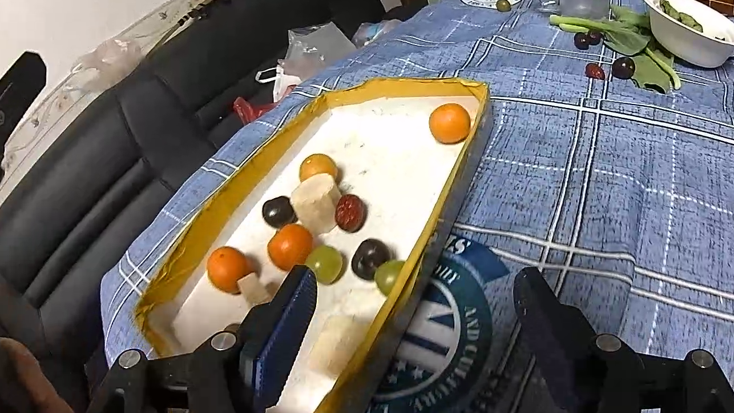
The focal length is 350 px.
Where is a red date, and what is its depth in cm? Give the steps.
Pixel: (351, 213)
Edge pixels: (343, 230), (358, 197)
Size in pixels = sqrt((358 - 343)^2 + (230 - 197)^2) = 36 px
Actual size: about 2.7 cm
Depth = focal length * actual size / size in pixels = 350 * 2.7 / 36 = 26.3 cm
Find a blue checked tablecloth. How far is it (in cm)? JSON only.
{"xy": [676, 241], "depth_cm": 17.7}
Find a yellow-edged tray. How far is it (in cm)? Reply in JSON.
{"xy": [454, 184], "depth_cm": 21.2}
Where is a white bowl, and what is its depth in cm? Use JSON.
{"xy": [696, 36], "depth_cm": 26.2}
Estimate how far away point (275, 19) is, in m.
1.02
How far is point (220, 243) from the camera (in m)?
0.27
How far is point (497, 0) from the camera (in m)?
0.55
